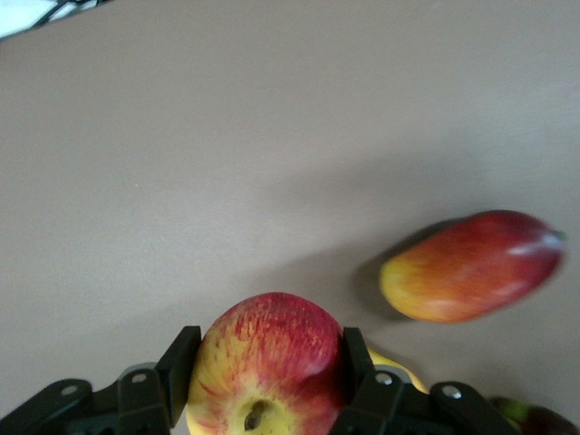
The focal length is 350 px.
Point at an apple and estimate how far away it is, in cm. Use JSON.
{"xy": [265, 362], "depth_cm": 12.5}
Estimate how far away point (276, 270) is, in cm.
28.3
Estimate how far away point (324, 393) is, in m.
0.126
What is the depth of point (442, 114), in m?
0.275
